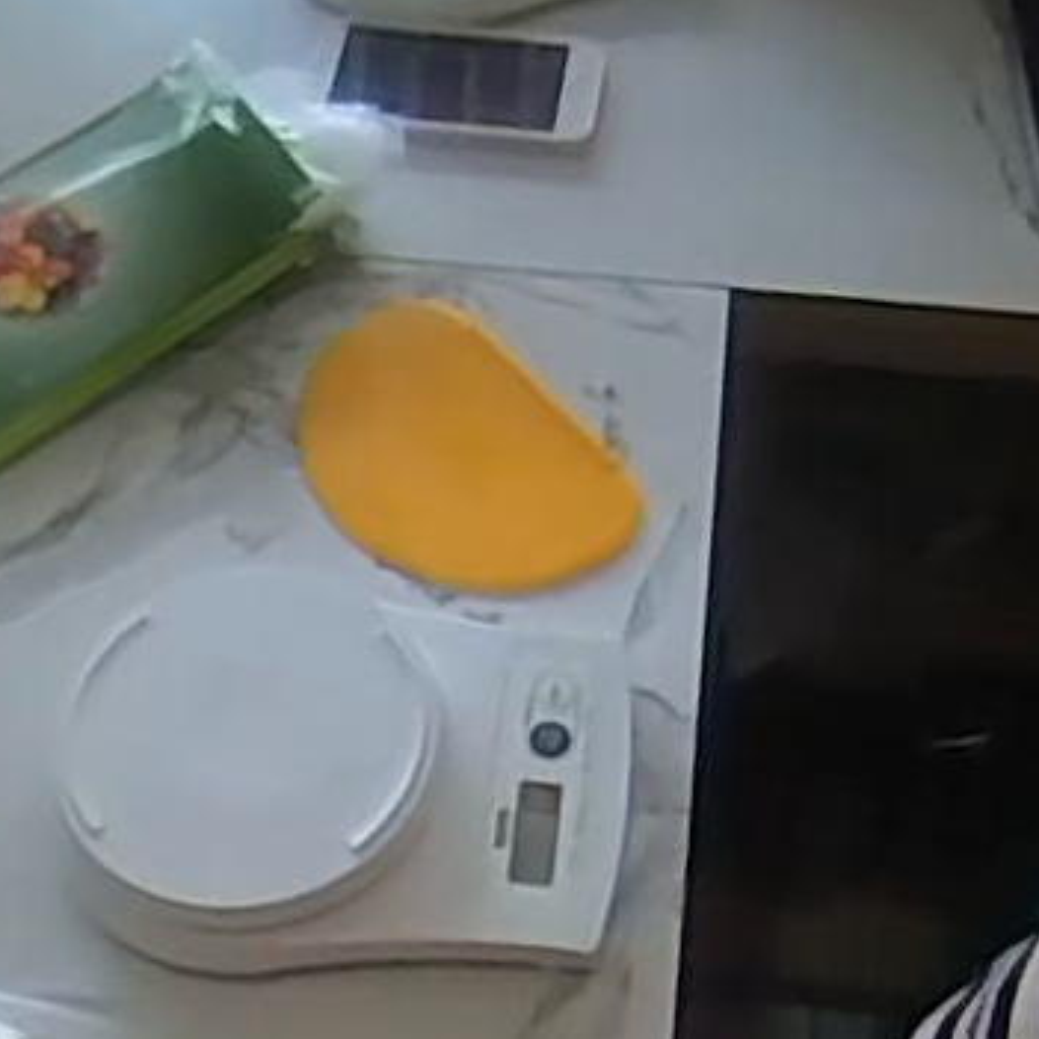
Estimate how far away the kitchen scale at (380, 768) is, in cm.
62.5
